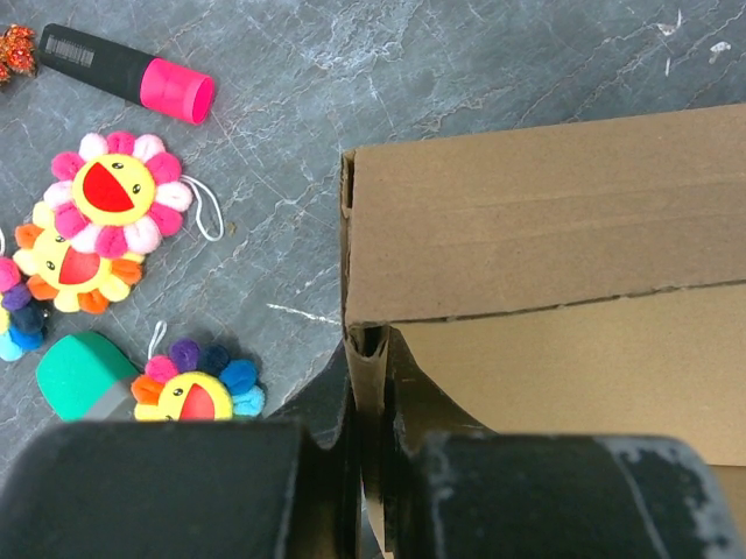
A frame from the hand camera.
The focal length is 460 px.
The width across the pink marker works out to 0.03 m.
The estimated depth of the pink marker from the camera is 0.24 m.
